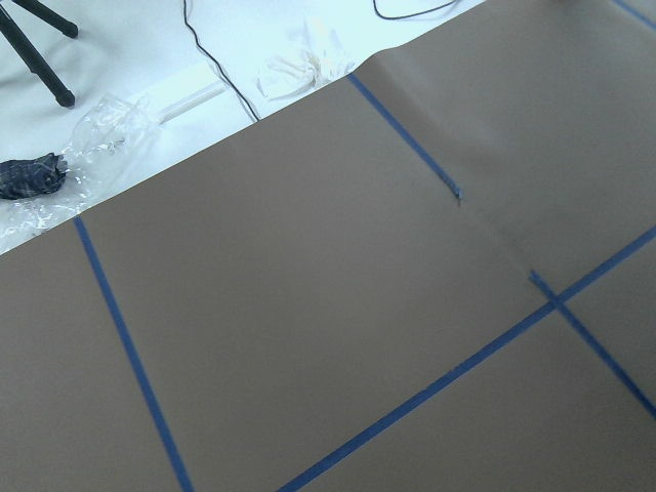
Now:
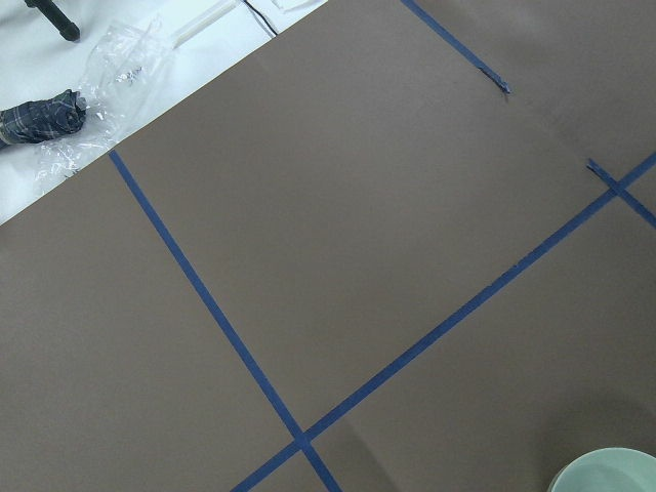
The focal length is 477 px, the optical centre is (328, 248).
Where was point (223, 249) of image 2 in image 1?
[167, 326]
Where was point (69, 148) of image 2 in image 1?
[42, 207]
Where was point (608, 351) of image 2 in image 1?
[537, 470]
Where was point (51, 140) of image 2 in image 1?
[26, 199]
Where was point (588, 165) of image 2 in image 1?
[530, 276]
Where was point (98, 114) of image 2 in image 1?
[77, 178]
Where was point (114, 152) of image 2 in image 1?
[79, 218]
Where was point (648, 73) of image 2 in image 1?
[594, 193]
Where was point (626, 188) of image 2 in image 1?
[565, 302]
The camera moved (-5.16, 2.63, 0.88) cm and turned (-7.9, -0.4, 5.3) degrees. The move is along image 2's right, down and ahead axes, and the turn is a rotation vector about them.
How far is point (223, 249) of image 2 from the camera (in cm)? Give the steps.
Same point in image 1: (167, 326)
Lens distortion: small
Without the rotation = (167, 326) rotated by (7.9, 0.4, -5.3) degrees = (178, 274)
Disparity in x = 178 - 223 = -45 px
Pixels from centre = 178 - 328 = -150 px
Depth = (focal length × move right - pixels from centre × move ahead) / disparity = (477 × (-5.16) - (-150) × 0.88) / (-45) = (-2461.32 - (-132)) / (-45) = -2329.32 / (-45) = 51.8 cm
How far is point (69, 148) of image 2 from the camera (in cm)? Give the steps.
Same point in image 1: (42, 207)
Lens distortion: small
Without the rotation = (42, 207) rotated by (7.9, 0.4, -5.3) degrees = (36, 167)
Disparity in x = 36 - 69 = -33 px
Pixels from centre = 36 - 328 = -292 px
Depth = (focal length × move right - pixels from centre × move ahead) / disparity = (477 × (-5.16) - (-292) × 0.88) / (-33) = (-2461.32 - (-256.96)) / (-33) = -2204.36 / (-33) = 66.8 cm
